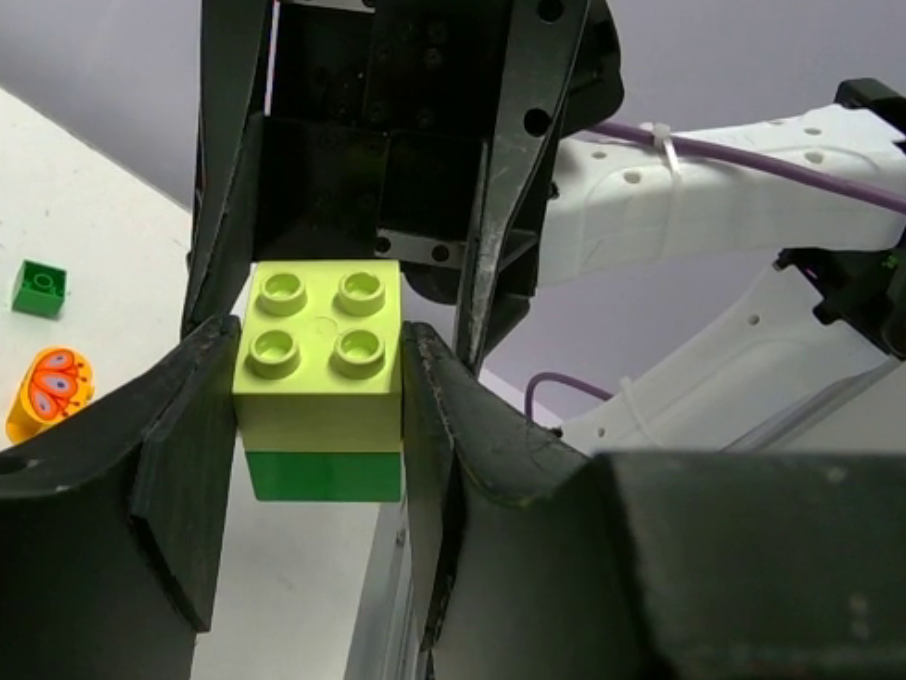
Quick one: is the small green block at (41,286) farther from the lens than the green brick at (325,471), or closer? farther
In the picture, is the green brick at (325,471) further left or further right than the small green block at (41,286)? right
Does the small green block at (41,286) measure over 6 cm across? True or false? false
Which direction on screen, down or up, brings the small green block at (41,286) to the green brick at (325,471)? down
